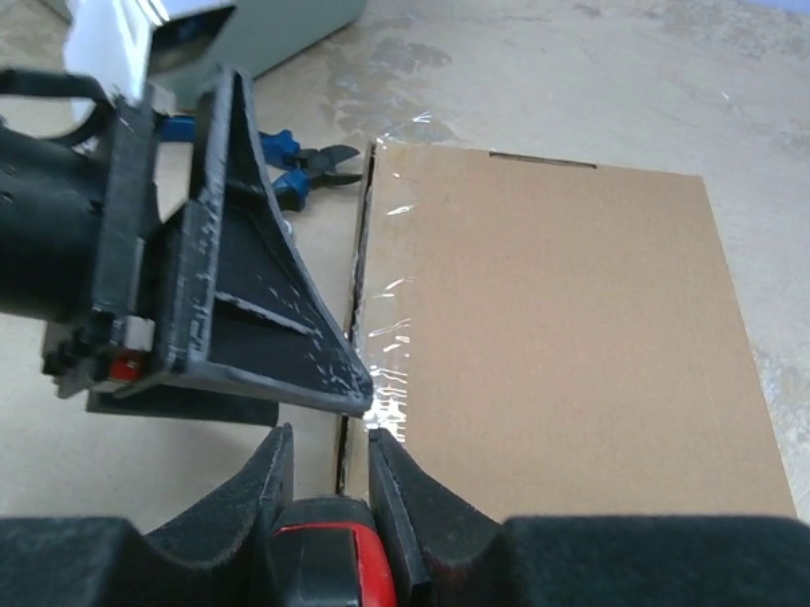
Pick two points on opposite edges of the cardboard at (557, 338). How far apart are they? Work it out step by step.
Physical span ≈ 18.4 cm
Opposite edges: (353, 322), (751, 355)
Apparent span = √((751 - 353)² + (355 - 322)²) = 399 px
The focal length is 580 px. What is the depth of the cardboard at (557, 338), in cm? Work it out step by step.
Distance from the camera = focal length × physical span / apparent span = 580 × 18.4 / 399 = 26.7 cm
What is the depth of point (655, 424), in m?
0.245
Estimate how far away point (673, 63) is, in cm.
46.8
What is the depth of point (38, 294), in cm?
17.0
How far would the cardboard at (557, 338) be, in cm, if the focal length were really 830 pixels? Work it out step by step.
Distance from the camera = focal length × physical span / apparent span = 830 × 18.4 / 399 = 38.3 cm
